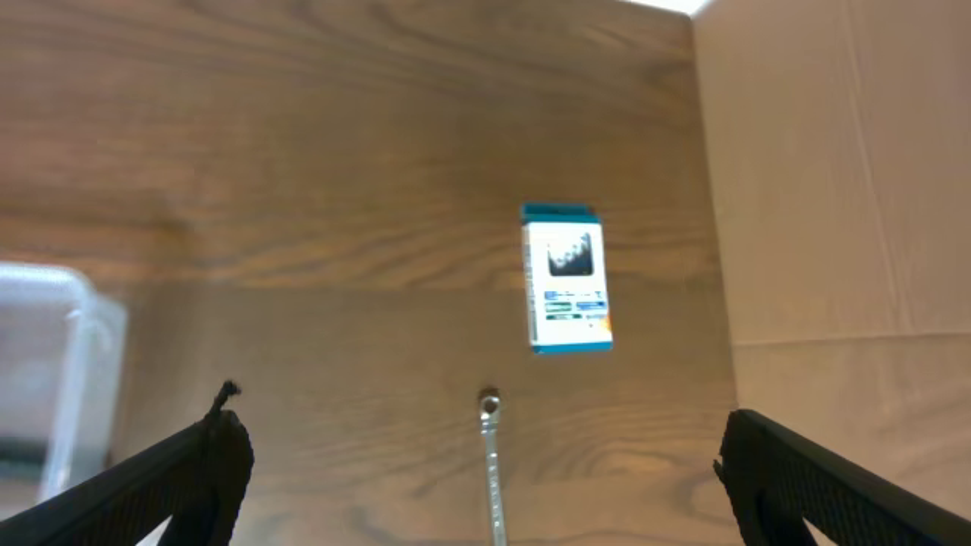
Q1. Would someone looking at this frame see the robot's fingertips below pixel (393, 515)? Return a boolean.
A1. False

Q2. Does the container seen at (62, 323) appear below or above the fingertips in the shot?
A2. Above

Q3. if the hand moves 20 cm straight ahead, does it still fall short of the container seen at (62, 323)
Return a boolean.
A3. True

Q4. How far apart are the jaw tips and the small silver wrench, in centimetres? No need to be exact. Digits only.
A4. 36

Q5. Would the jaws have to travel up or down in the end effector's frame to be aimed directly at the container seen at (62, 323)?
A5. down

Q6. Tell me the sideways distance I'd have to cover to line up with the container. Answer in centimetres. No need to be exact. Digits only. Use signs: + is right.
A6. -31

